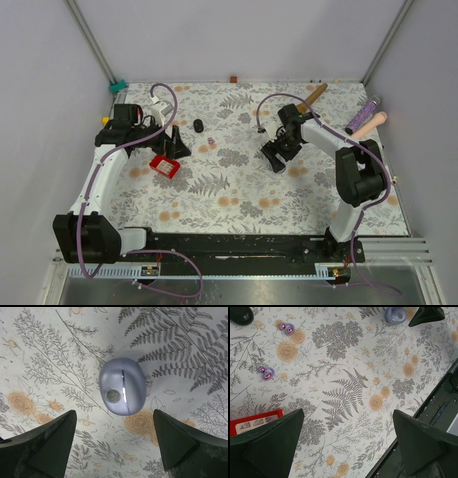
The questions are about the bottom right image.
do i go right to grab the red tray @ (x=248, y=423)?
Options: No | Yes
No

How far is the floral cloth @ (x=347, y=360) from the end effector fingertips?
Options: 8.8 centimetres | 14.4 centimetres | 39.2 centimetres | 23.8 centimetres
23.8 centimetres

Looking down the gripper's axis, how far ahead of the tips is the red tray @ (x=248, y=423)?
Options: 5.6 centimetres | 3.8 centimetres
5.6 centimetres

